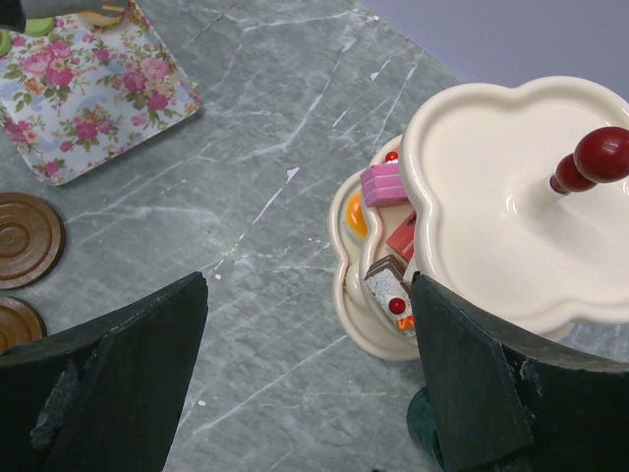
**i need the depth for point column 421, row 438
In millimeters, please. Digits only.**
412

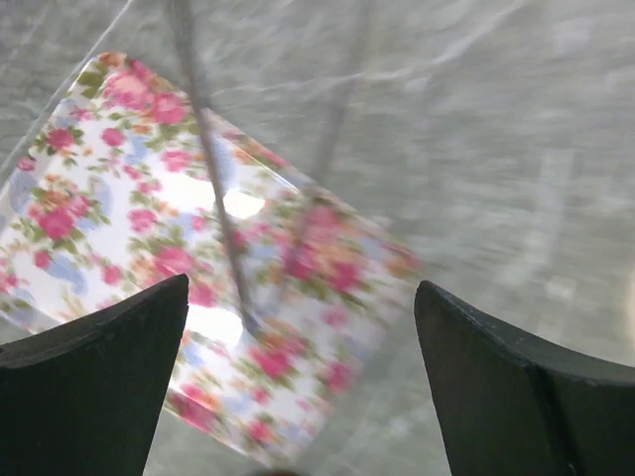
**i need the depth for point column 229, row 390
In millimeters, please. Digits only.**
321

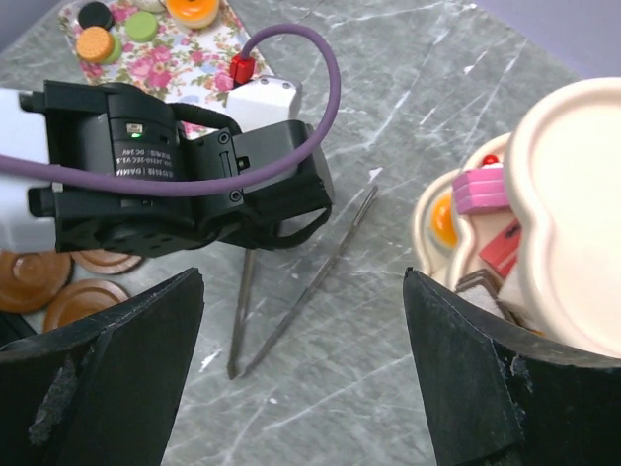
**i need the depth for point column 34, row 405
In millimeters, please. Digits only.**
62

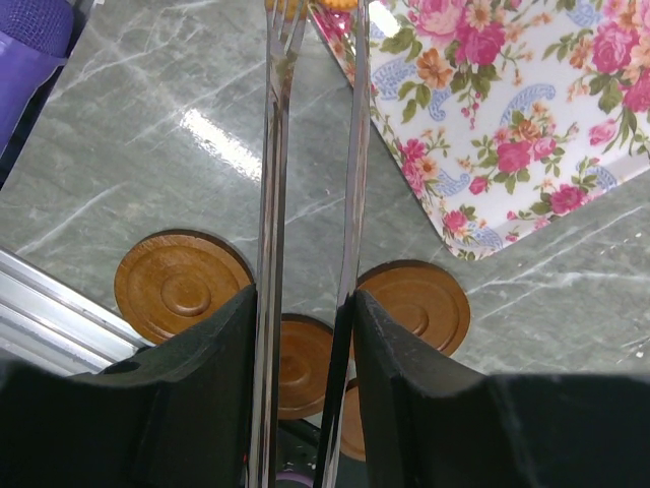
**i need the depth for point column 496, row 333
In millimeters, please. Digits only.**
351

